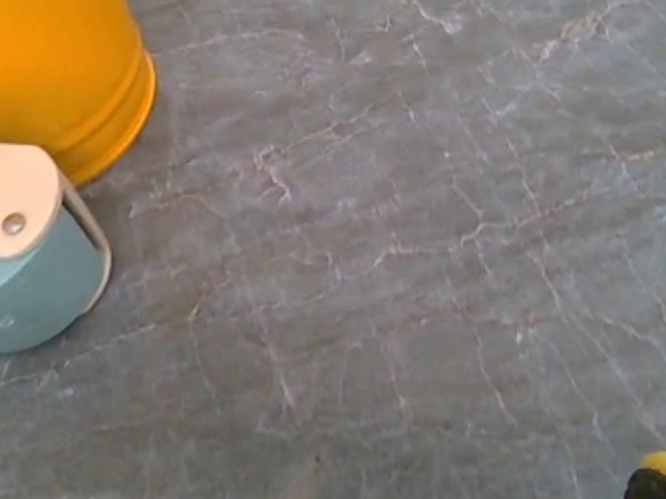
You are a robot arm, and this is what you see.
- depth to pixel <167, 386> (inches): 8
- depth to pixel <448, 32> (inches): 11
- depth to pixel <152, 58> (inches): 11
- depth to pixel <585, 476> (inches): 7
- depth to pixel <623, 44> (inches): 10
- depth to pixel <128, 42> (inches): 10
